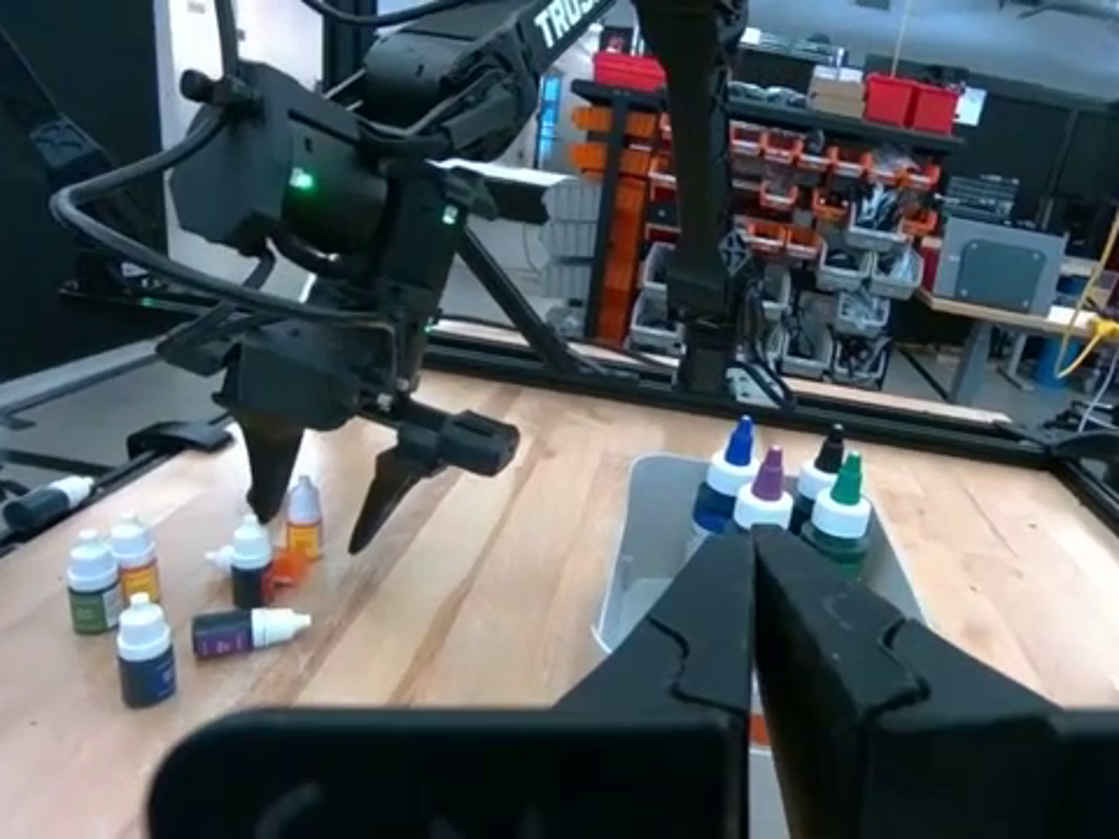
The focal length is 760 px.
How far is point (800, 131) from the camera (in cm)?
214.1
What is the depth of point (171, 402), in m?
2.47
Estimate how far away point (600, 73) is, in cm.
233.6
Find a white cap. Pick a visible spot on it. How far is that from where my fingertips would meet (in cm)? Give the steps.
Where the fingertips would meet: pixel (748, 552), depth: about 10.9 cm
White cap: pixel (145, 637), depth: about 30.2 cm
Forward = object depth - fingertip depth = 30.2 - 10.9 = 19.3 cm
Right of the fingertips: about -22.4 cm
Down from the fingertips: about 6.7 cm
Distance = sqrt(forward^2 + right^2 + down^2) = sqrt(19.3^2 + (-22.4)^2 + 6.7^2) = 30.3 cm
